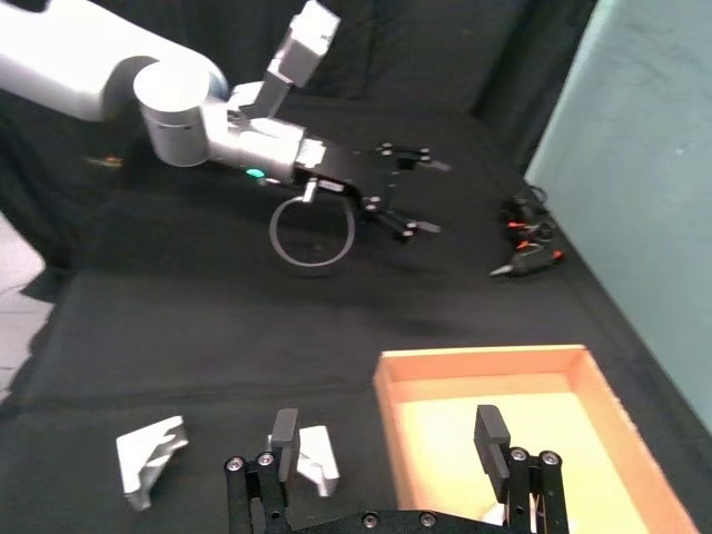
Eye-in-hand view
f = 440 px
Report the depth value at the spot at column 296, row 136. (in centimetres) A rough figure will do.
40 centimetres

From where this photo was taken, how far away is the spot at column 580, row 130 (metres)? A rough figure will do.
0.97 metres

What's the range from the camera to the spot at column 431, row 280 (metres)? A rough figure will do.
0.50 metres

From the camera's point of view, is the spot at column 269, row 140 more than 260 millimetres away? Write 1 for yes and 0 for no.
1

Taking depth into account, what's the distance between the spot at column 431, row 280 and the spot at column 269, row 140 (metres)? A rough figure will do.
0.23 metres

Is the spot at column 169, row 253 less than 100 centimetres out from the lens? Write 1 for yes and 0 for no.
1

